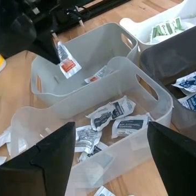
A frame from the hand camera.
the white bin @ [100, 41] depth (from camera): 394 millimeters.
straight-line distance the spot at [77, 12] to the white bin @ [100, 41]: 326 millimeters.
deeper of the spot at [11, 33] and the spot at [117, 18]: The spot at [117, 18].
